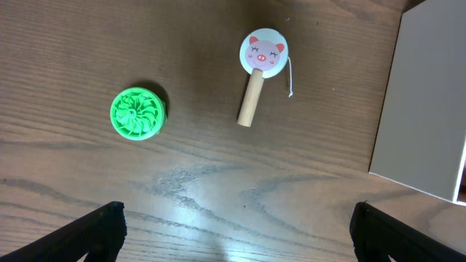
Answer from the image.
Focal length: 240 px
Q: Would shifting the gripper to the right, as the camera sees it, shrink its sideways misalignment with the green toy at (138, 116)?
A: no
Q: Splitting the picture with one vertical line so the green toy at (138, 116) and the white face disc at (264, 46) land on different sides, which side gets the green toy at (138, 116): right or left?
A: left
Q: If the screen darkens row by row starting at the top, which of the white face disc at (264, 46) or the green toy at (138, 116) goes dark first?
A: the white face disc
